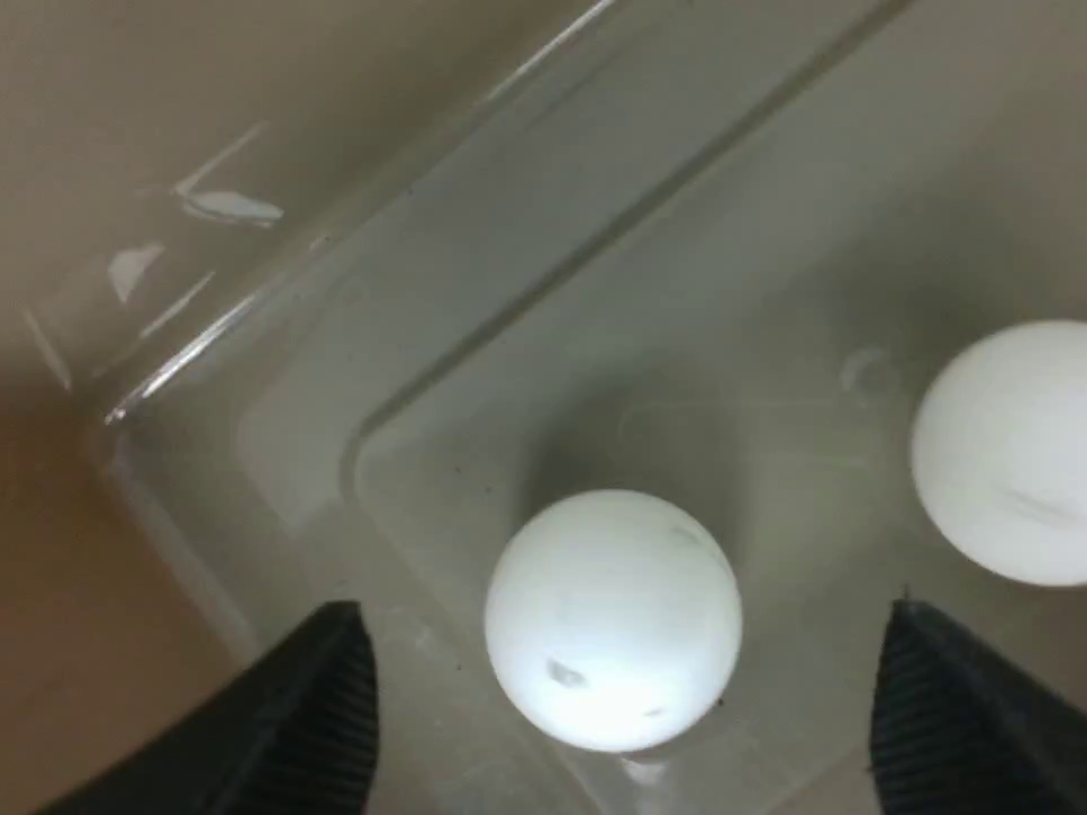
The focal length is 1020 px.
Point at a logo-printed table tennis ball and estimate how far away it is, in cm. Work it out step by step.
Position in the image: (1056, 454)
Edges: (1058, 322), (1058, 585)
Span in pixels = 585 - 322 = 263 px
Actual span: about 3.5 cm
Distance from the camera = focal length * actual span / span in pixels = 1020 * 3.5 / 263 = 13.6 cm
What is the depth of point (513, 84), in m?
0.17
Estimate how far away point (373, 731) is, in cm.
11.6
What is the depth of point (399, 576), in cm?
17.2
